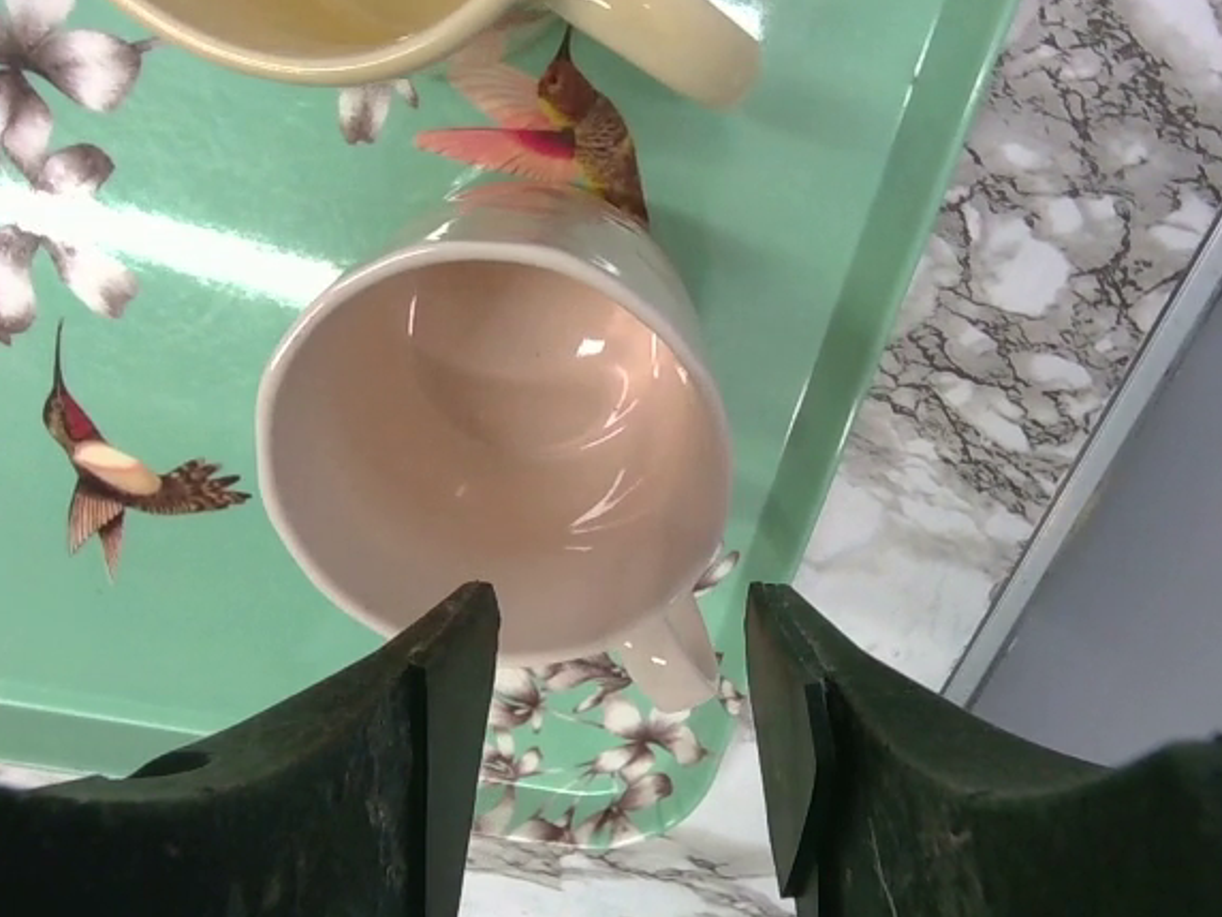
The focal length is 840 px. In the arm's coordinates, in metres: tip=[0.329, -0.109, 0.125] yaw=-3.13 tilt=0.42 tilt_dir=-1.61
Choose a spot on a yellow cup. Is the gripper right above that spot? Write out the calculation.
Yellow cup: pixel (336, 30)
Where the gripper would land: (621, 414)
Offset right in the picture: about -0.041 m
Offset up in the picture: about 0.089 m
Picture right, in the arm's axes = (cos(yaw), sin(yaw)) = (cos(-3.13), sin(-3.13)) = (-1.000, -0.012)
Picture up, in the arm's axes = (-sin(yaw), cos(yaw)) = (0.012, -1.000)
Move = offset right * picture right + offset up * picture up = -0.041 * (-1.000, -0.012) + 0.089 * (0.012, -1.000) = (0.042, -0.089) m
Target = tip + move = (0.329, -0.109) + (0.042, -0.089) = (0.371, -0.198) m
Length of the move = sqrt(0.042^2 + (-0.089)^2) = 0.098 m
Lined up (within 0.02 m)? 0.098 >= 0.02, so no
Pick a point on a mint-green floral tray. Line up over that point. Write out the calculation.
Mint-green floral tray: pixel (169, 201)
Where the gripper would land: (621, 414)
Offset right in the picture: about -0.115 m
Offset up in the picture: about 0.054 m
Picture right, in the arm's axes = (cos(yaw), sin(yaw)) = (cos(-3.13), sin(-3.13)) = (-1.000, -0.012)
Picture up, in the arm's axes = (-sin(yaw), cos(yaw)) = (0.012, -1.000)
Move = offset right * picture right + offset up * picture up = -0.115 * (-1.000, -0.012) + 0.054 * (0.012, -1.000) = (0.116, -0.053) m
Target = tip + move = (0.329, -0.109) + (0.116, -0.053) = (0.445, -0.162) m
Length of the move = sqrt(0.116^2 + (-0.053)^2) = 0.128 m
Lined up already (within 0.02 m)? 0.128 >= 0.02, so no
